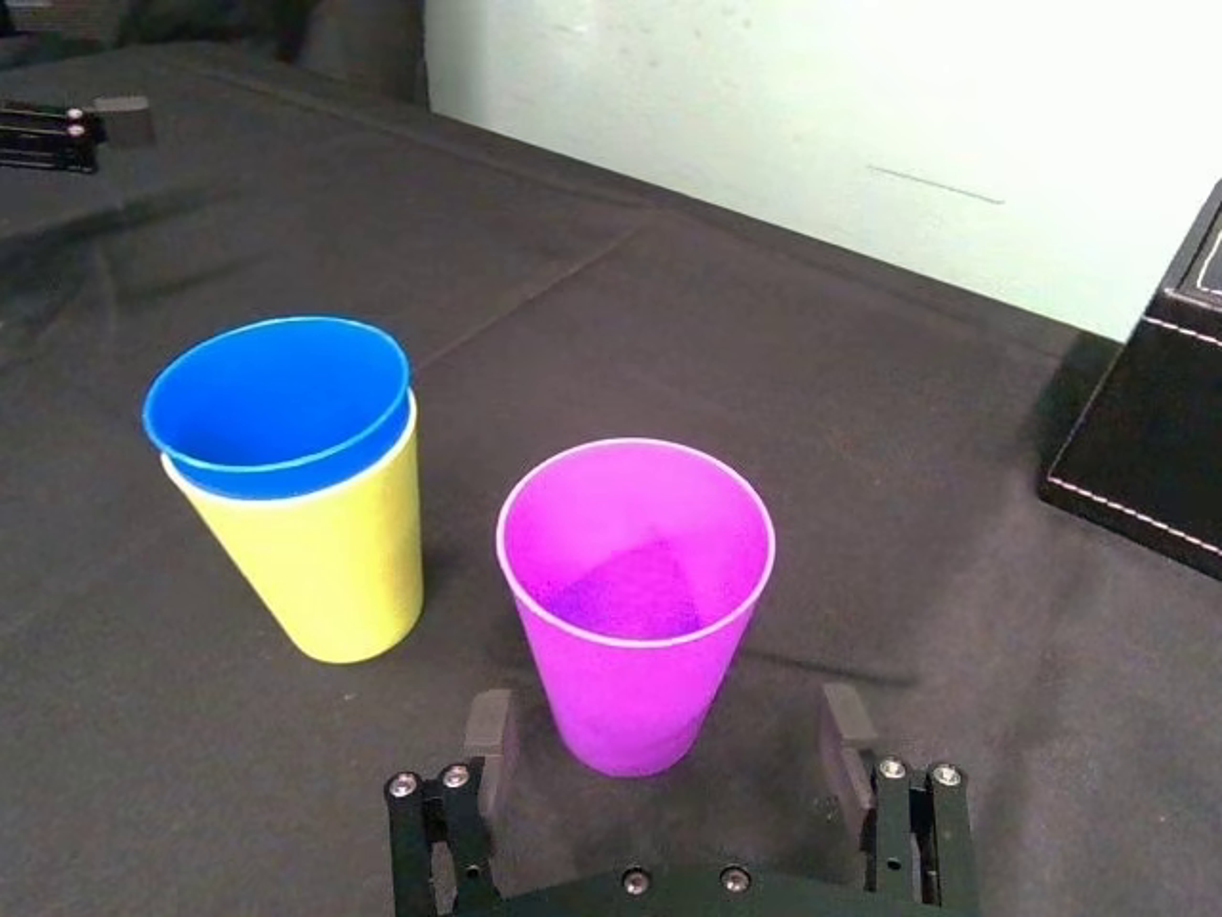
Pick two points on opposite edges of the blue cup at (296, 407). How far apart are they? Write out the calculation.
True size ≈ 6.3 cm
Edge pixels: (146, 407), (407, 407)
Size in pixels = 407 - 146 = 261 px
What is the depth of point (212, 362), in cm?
20.4
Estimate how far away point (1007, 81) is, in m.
0.592
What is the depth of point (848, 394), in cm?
35.5
